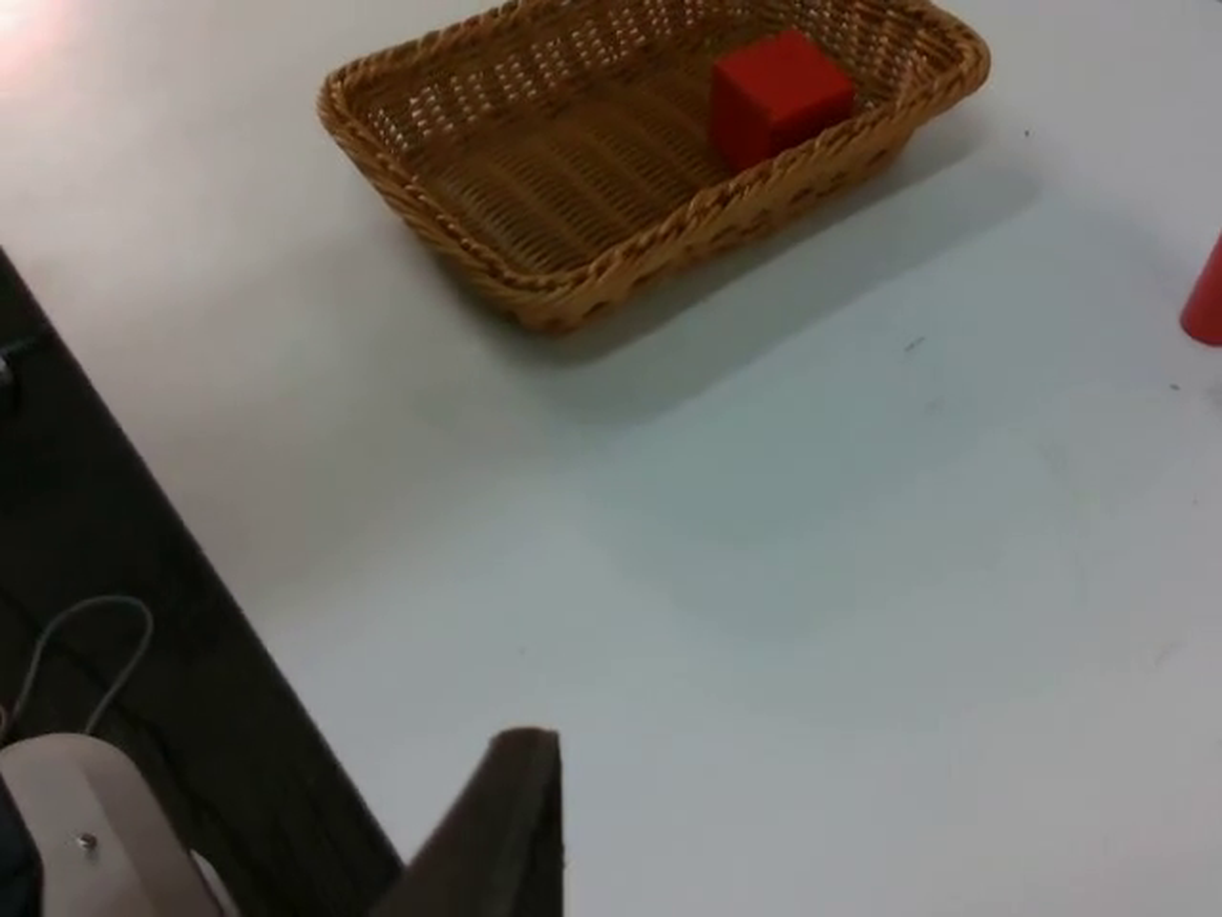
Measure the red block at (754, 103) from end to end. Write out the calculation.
True size ≈ 6.6 cm
Edge pixels: (710, 126), (835, 63)
Size in pixels = √((835 − 710)² + (126 − 63)²) = 140 px
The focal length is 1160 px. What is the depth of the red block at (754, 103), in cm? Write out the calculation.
Distance from the camera = focal length × true size / size in pixels = 1160 × 6.6 / 140 = 54.7 cm
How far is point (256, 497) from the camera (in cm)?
48.5
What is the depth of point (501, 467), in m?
0.49
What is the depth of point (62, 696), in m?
1.28
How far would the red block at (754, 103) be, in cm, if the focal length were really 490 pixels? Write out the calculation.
Distance from the camera = focal length × true size / size in pixels = 490 × 6.6 / 140 = 23.1 cm
